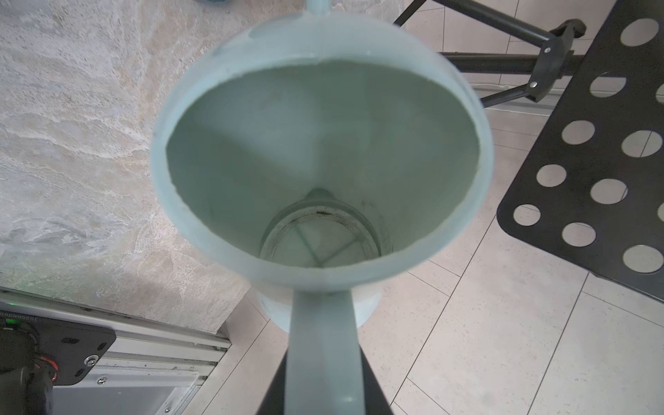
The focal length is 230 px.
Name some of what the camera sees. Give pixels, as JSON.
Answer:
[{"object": "spout", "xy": [318, 5]}]

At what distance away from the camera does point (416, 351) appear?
0.369 metres

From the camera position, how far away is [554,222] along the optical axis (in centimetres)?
24.5

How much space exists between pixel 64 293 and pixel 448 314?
51.4 centimetres

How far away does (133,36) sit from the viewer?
22.8 centimetres

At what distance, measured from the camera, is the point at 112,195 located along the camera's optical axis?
0.855ft

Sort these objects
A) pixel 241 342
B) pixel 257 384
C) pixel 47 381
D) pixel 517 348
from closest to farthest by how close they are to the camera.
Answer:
pixel 47 381, pixel 517 348, pixel 257 384, pixel 241 342

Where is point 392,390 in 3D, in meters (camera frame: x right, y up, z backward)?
(0.108, -0.245, -0.357)

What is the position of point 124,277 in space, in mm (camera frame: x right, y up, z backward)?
(-254, -69, -299)

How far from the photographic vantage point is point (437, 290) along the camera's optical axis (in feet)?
1.312

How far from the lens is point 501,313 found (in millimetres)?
353

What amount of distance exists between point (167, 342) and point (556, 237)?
54.2cm

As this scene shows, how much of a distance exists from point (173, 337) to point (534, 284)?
57.5cm

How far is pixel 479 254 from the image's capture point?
40.2 centimetres

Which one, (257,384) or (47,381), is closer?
(47,381)

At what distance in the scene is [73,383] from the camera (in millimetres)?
194

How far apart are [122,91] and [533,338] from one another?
1.896 ft

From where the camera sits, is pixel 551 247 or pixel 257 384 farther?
pixel 257 384
